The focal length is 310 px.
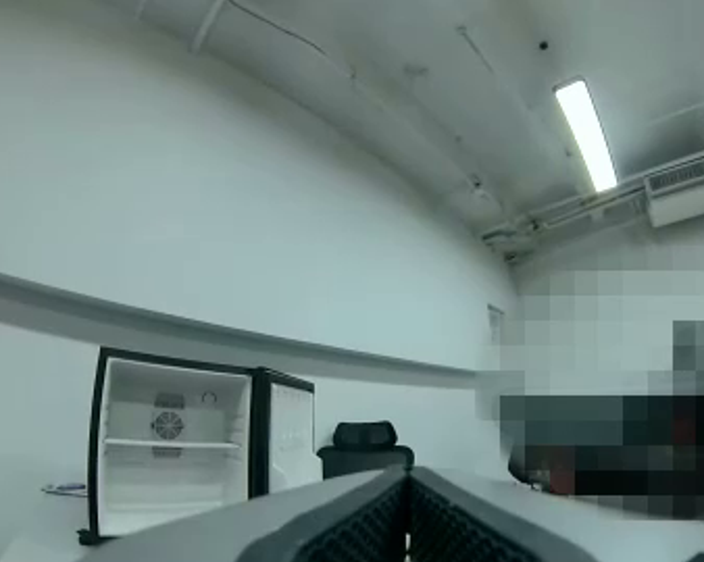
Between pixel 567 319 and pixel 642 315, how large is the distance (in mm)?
852

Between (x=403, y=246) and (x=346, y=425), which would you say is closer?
(x=346, y=425)

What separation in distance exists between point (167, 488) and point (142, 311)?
0.768 meters

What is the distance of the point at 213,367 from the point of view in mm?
831

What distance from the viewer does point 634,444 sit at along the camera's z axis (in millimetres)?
88

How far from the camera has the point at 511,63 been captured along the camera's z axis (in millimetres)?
1941

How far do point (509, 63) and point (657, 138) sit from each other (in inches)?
69.70

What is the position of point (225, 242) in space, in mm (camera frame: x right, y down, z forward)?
(-639, -199, 1578)

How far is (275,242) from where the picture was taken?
5.794ft

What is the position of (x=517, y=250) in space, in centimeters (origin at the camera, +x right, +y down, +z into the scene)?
(208.3, -41.7, 364.3)

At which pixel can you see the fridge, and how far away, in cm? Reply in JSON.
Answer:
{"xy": [171, 446], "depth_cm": 84.0}

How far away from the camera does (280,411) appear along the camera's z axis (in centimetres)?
91.2

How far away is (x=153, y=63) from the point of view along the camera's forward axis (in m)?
1.566

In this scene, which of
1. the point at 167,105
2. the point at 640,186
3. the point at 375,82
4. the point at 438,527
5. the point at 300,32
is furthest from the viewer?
the point at 640,186

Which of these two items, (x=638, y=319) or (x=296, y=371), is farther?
(x=638, y=319)

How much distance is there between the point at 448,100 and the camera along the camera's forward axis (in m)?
2.315

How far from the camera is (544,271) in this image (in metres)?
3.511

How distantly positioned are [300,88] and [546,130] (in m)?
2.088
